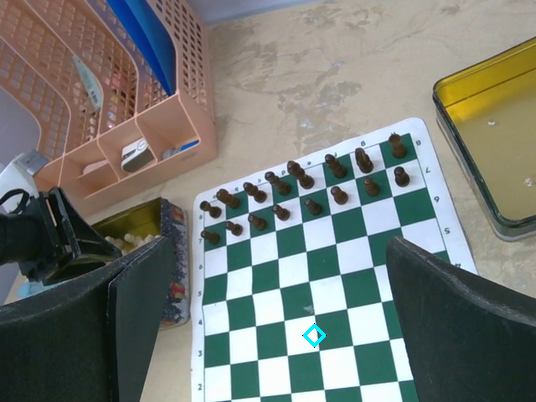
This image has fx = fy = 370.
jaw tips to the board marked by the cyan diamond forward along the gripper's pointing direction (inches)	2
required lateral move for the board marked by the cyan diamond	right
